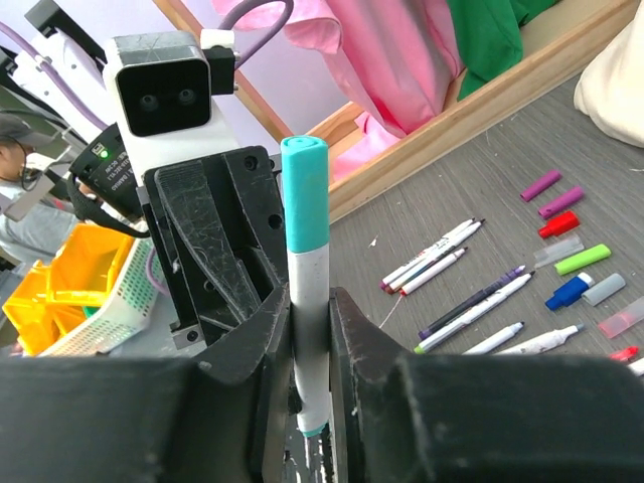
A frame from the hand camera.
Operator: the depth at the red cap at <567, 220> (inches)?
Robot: 14.4 in.
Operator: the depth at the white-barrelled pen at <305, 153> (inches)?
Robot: 3.9 in.
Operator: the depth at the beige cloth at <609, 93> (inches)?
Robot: 15.8 in.
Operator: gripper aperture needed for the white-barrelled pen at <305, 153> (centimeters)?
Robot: 1.2 cm.
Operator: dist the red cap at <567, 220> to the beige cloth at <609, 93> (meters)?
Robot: 0.153 m.
